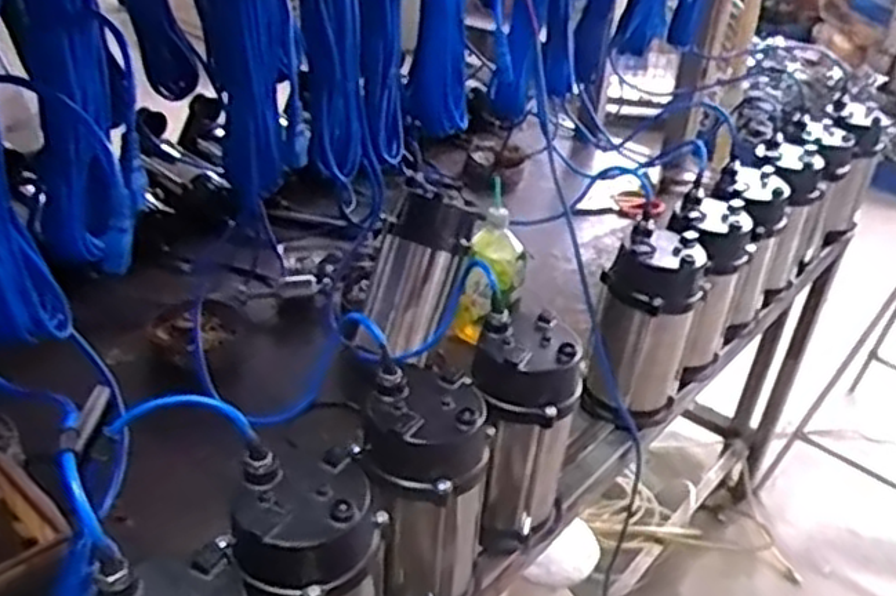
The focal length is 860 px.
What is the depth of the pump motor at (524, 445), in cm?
96.7
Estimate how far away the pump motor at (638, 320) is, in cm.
116.9
